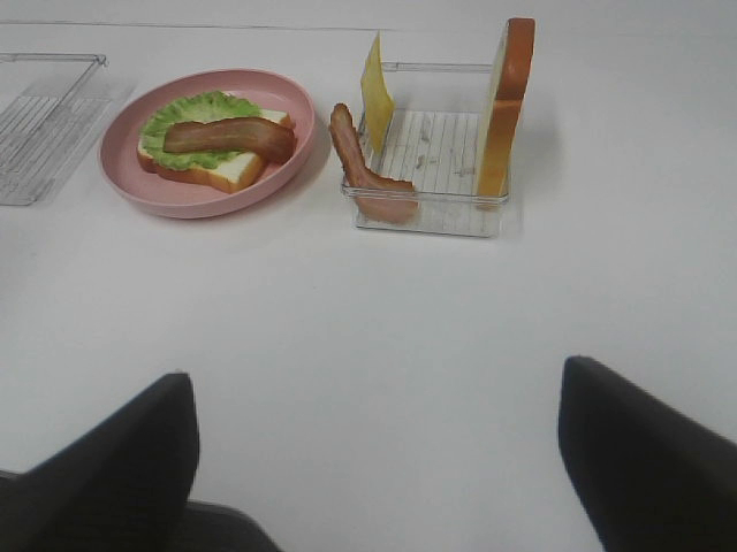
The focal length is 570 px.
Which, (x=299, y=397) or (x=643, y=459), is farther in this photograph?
(x=299, y=397)

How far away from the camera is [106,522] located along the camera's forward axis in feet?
0.269

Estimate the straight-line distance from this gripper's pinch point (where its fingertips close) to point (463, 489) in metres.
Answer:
0.255

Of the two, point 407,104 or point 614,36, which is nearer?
point 407,104

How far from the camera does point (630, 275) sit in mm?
439

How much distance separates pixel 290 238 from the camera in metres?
0.490

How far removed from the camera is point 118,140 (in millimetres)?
563

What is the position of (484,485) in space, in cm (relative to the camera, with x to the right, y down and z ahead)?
(6.9, 13.8, 34.4)

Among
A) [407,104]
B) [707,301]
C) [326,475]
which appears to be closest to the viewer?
[326,475]

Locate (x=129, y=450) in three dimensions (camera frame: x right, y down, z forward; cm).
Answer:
(-3.7, 3.0, 8.9)

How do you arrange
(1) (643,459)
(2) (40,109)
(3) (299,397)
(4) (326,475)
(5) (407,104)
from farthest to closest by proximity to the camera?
(2) (40,109) > (5) (407,104) > (3) (299,397) > (4) (326,475) > (1) (643,459)

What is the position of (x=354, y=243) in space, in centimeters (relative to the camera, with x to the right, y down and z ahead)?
(-1.2, -0.9, 48.1)

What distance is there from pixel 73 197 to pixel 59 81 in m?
0.216

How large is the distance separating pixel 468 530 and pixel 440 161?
323 millimetres

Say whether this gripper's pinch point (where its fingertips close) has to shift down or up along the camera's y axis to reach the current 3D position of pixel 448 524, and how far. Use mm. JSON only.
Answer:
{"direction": "down", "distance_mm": 124}

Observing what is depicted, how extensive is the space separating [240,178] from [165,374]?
7.31 inches

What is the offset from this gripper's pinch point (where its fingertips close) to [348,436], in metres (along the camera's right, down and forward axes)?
(-0.013, 0.086, 0.251)

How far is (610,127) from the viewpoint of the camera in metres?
0.556

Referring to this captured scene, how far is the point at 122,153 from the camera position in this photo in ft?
1.842

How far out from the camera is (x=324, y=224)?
0.498 metres

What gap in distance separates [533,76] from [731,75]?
0.197 meters

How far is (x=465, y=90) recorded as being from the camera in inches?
22.57

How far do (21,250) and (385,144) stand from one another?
33.9 centimetres

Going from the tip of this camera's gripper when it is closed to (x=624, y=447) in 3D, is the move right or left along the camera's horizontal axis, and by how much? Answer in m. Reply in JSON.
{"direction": "right", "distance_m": 0.041}

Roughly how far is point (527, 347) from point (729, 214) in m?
0.218

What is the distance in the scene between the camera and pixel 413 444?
0.364 metres

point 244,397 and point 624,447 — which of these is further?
point 244,397
